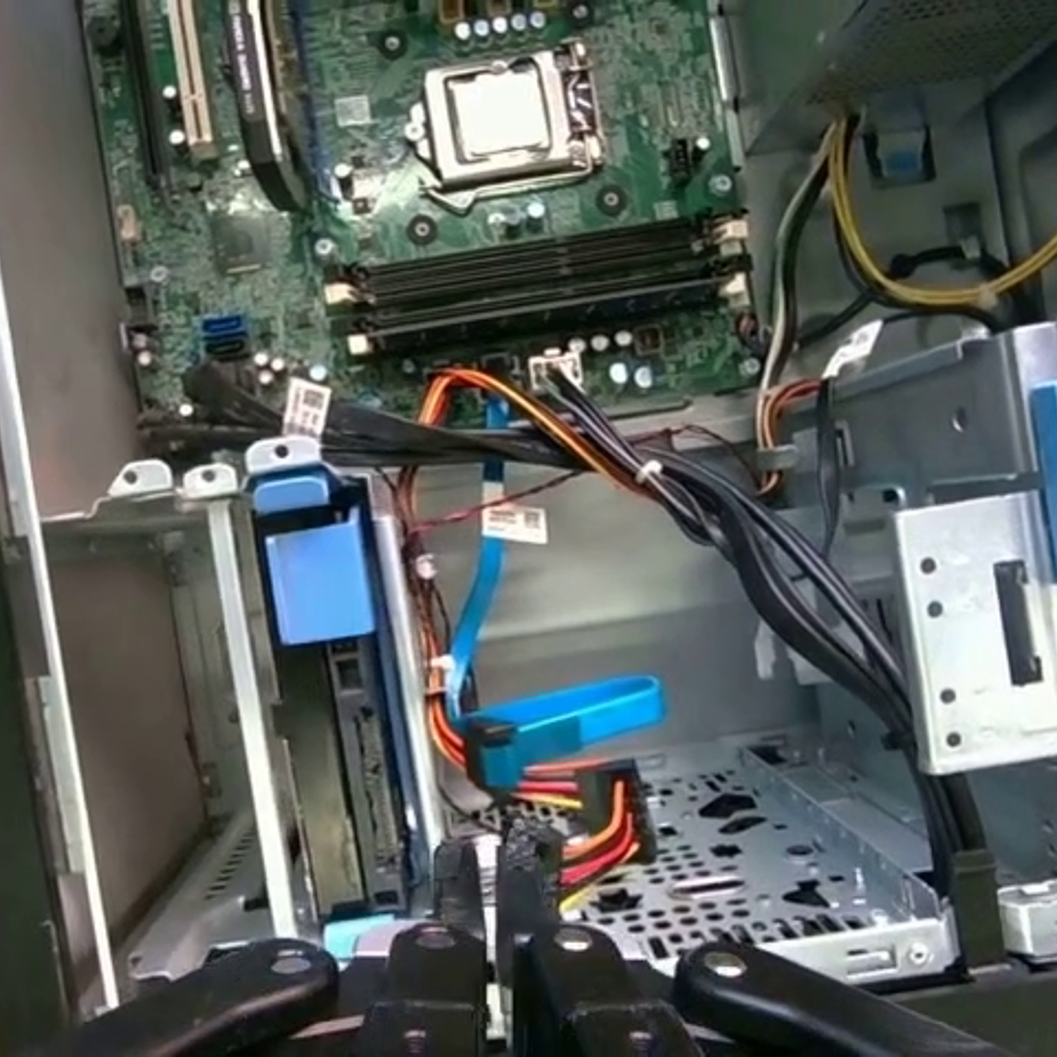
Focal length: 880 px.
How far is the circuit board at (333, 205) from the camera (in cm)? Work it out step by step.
Real span ≈ 24.2 cm
Opposite edges: (115, 208), (738, 202)
Span in pixels = √((738 − 115)² + (208 − 202)²) = 623 px
Distance from the camera = focal length × real span ÷ span in pixels = 880 × 24.2 ÷ 623 = 34.2 cm
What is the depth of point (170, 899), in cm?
25.6
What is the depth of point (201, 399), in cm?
29.8
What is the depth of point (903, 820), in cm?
27.3
